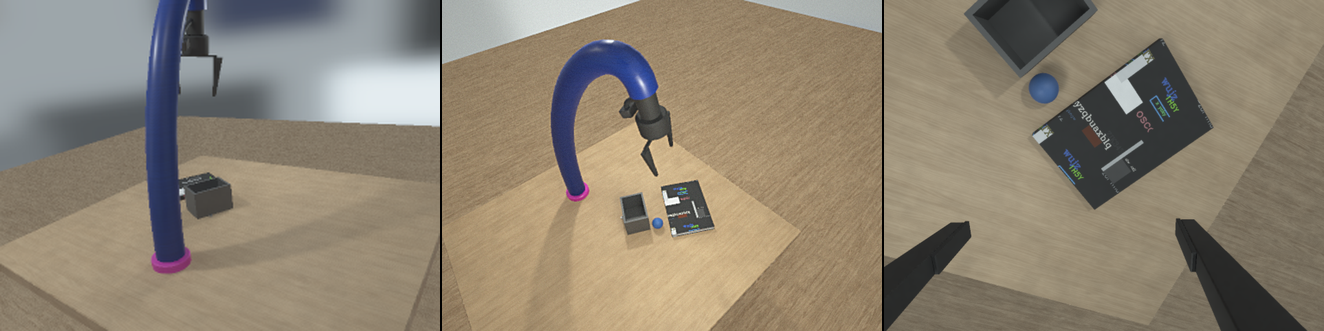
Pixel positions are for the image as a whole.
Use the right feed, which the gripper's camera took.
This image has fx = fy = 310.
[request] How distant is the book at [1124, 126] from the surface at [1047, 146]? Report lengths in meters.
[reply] Looks like 0.116 m.
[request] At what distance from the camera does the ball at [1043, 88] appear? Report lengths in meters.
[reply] It's about 0.401 m away.
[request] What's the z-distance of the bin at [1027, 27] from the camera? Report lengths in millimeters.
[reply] Roughly 407 mm from the viewpoint.
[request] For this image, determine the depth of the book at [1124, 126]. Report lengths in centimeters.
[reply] 45.4 cm.
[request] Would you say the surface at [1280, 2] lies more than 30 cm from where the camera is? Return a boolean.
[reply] True
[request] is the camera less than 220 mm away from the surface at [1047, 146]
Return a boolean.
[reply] False
